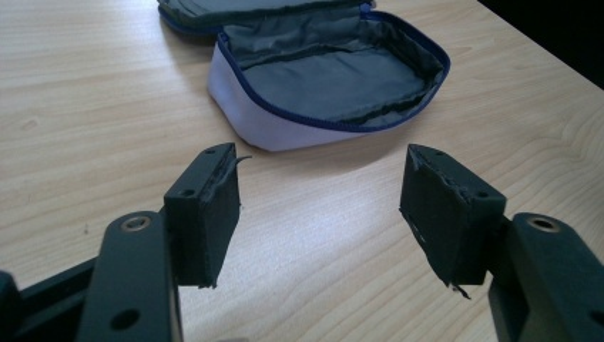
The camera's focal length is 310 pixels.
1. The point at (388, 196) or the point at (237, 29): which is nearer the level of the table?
point at (388, 196)
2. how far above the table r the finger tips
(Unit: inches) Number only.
3.9
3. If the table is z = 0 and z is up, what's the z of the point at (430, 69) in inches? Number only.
1.0
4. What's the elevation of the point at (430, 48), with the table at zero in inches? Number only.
1.6
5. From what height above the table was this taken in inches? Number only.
7.1
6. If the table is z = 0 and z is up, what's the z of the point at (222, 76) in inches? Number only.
1.0
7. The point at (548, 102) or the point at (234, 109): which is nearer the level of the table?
point at (548, 102)
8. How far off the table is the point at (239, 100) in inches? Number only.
1.2
